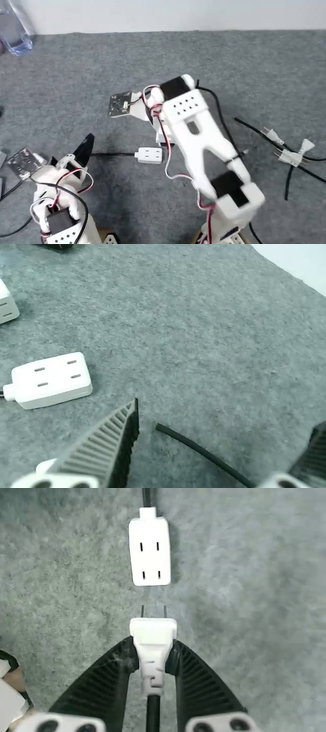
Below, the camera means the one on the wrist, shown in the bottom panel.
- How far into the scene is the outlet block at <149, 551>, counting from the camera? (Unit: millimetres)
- Approx. 171mm.
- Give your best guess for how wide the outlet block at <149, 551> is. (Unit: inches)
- Approx. 1in.
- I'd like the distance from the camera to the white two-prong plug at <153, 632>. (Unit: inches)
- Approx. 5in.
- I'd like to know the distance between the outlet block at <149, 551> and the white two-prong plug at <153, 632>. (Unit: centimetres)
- Approx. 8cm.
